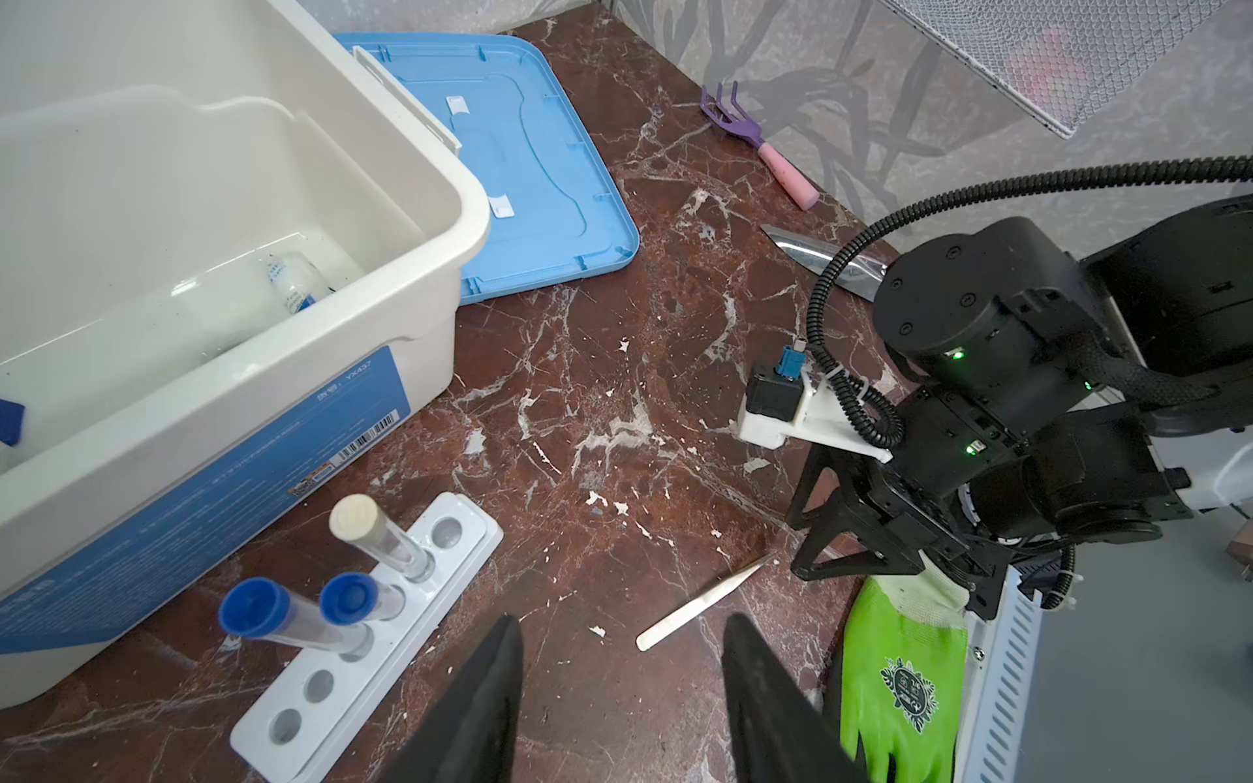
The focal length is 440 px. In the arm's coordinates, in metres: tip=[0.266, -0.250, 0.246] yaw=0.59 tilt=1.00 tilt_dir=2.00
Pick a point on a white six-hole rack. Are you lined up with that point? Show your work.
White six-hole rack: at (379, 631)
Where the gripper would land if lowered vertically: (534, 651)
Offset right in the image ≈ -0.087 m
Offset up in the image ≈ 0.009 m
Image right, in the arm's axes = (cos(yaw), sin(yaw)) = (cos(0.59), sin(0.59)) = (0.831, 0.556)
Image up, in the arm's axes = (-sin(yaw), cos(yaw)) = (-0.556, 0.831)
Move = offset right · image right + offset up · image up = -0.087 · (0.831, 0.556) + 0.009 · (-0.556, 0.831) = (-0.077, -0.041) m
New position = tip + move = (0.266, -0.250) + (-0.077, -0.041) = (0.189, -0.291) m
Distance to move = √((-0.077)² + (-0.041)²) = 0.087 m
Lined up (within 0.02 m)? 0.087 ≥ 0.02, so no
